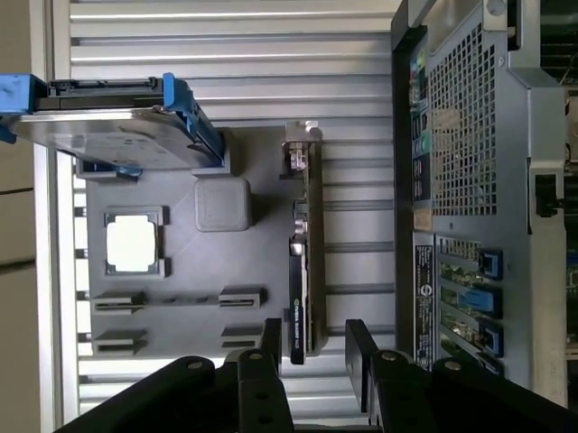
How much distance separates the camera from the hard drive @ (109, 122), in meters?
0.185

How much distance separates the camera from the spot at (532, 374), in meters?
0.164

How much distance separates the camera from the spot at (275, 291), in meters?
0.328

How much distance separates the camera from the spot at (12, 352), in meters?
1.139

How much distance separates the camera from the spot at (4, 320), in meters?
1.136

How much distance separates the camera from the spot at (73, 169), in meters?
0.330

